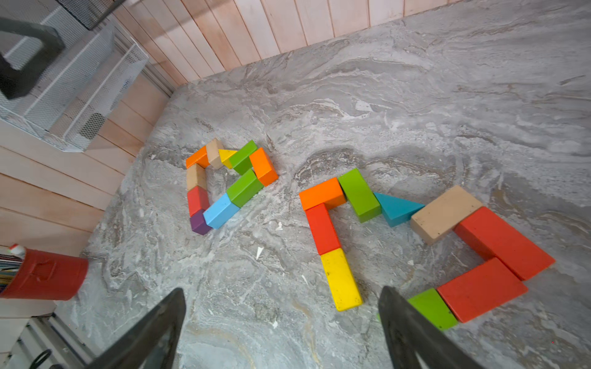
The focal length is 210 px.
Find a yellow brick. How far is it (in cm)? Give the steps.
Position in the image: (341, 282)
Endpoints: (328, 284), (352, 275)
Size in pixels = √((352 − 328)² + (284 − 275)²) = 26 px
Real size ≈ 2.9 cm
Distance = focal length × real size / size in pixels = 210 × 2.9 / 26 = 23.4 cm
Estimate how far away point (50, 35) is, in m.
0.185
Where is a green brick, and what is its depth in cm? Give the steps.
Position in the image: (247, 186)
Endpoints: (230, 200), (256, 177)
Size in pixels = √((256 − 230)² + (200 − 177)²) = 35 px
Real size ≈ 5.9 cm
Distance = focal length × real size / size in pixels = 210 × 5.9 / 35 = 35.4 cm
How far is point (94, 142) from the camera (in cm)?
60.4
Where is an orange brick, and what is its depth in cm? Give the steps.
Position in the image: (327, 194)
Endpoints: (302, 206), (341, 189)
Size in pixels = √((341 − 302)² + (206 − 189)²) = 43 px
Real size ≈ 5.9 cm
Distance = focal length × real size / size in pixels = 210 × 5.9 / 43 = 28.8 cm
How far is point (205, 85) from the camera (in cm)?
69.0
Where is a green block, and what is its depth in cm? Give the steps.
Position in the image: (358, 191)
Endpoints: (349, 201), (370, 189)
Size in pixels = √((370 − 349)² + (201 − 189)²) = 24 px
Real size ≈ 3.0 cm
Distance = focal length × real size / size in pixels = 210 × 3.0 / 24 = 26.2 cm
